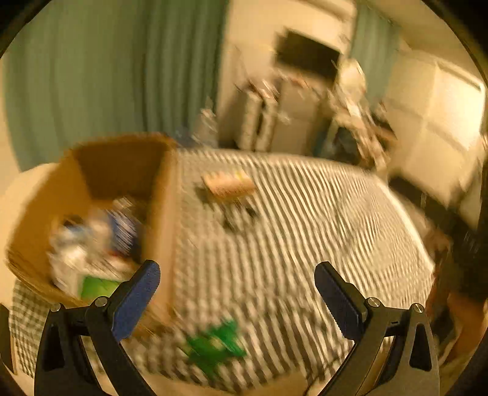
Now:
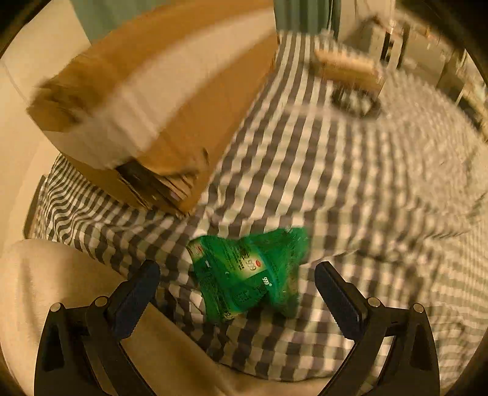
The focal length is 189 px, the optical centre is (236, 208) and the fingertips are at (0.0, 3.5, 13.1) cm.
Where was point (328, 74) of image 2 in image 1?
[214, 198]
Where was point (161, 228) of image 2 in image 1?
[156, 344]
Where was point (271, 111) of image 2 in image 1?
[185, 250]
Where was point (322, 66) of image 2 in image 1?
[209, 192]
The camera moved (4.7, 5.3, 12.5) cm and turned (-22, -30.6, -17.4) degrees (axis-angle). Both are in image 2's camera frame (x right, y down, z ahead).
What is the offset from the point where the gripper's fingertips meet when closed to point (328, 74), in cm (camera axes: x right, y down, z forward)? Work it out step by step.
Match in image 1: (214, 198)
Lens distortion: too large to triangulate
Depth by eye ≈ 19.0 cm
Right of the camera ≈ 12.9 cm
Down from the camera ≈ -18.9 cm
Offset = (right, down, depth) - fingertips = (12.9, -18.9, 19.0) - (0.0, 3.5, 13.1) = (12.9, -22.4, 5.9) cm
Between the fingers? no
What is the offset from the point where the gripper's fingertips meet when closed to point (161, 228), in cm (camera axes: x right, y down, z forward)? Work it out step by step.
Match in image 1: (156, 344)
Lens distortion: too large to triangulate
Depth by eye ≈ 15.5 cm
Right of the camera ≈ -6.6 cm
Down from the camera ≈ 1.7 cm
Offset = (right, down, depth) - fingertips = (-6.6, 1.7, 15.5) - (0.0, 3.5, 13.1) = (-6.6, -1.8, 2.4) cm
Between the fingers? no
